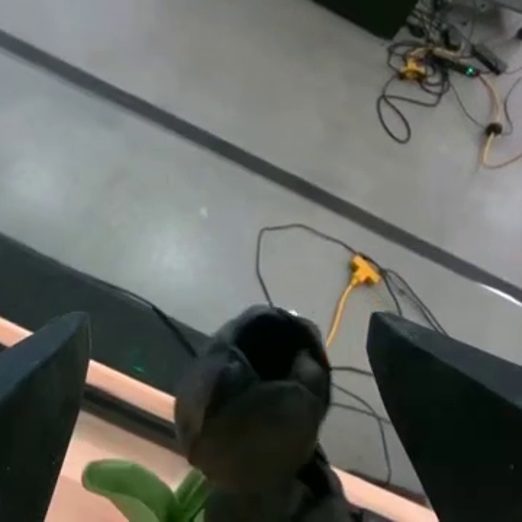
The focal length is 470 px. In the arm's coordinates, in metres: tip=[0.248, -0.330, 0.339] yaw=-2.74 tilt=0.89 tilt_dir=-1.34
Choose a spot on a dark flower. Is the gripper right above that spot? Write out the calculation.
Dark flower: pixel (257, 389)
Going straight down, the gripper lands at: (242, 337)
Gap right in the picture: about -0.002 m
Gap up in the picture: about -0.015 m
Picture right, in the arm's axes = (cos(yaw), sin(yaw)) = (cos(-2.74), sin(-2.74)) = (-0.920, -0.391)
Picture up, in the arm's axes = (-sin(yaw), cos(yaw)) = (0.391, -0.920)
Move = gap right * picture right + gap up * picture up = -0.002 * (-0.920, -0.391) + (-0.015) * (0.391, -0.920) = (-0.004, 0.015) m
Goal = tip + move = (0.248, -0.330) + (-0.004, 0.015) = (0.244, -0.315) m
Distance to move = sqrt((-0.004)^2 + 0.015^2) = 0.016 m
Lined up (within 0.02 m)? 0.016 < 0.02, so yes
